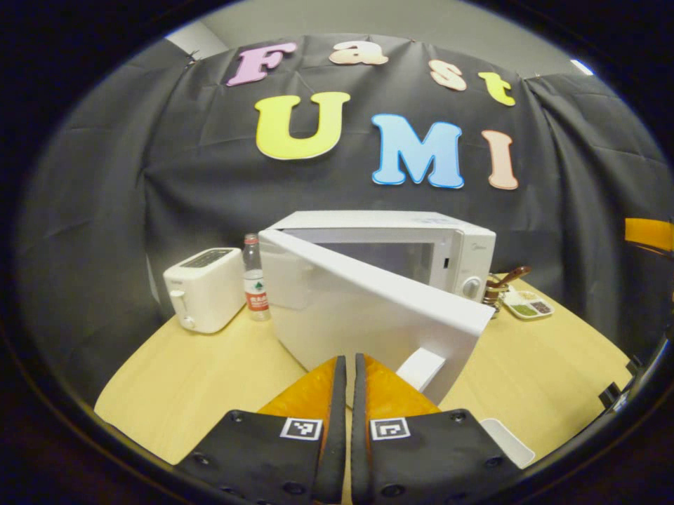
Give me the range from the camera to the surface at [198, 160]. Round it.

roughly 65 cm

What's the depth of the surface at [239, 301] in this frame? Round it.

roughly 57 cm

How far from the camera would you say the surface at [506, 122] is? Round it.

roughly 66 cm

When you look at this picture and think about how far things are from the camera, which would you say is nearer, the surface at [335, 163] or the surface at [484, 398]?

the surface at [484, 398]

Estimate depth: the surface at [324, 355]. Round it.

roughly 26 cm

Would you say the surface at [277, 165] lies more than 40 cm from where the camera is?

yes

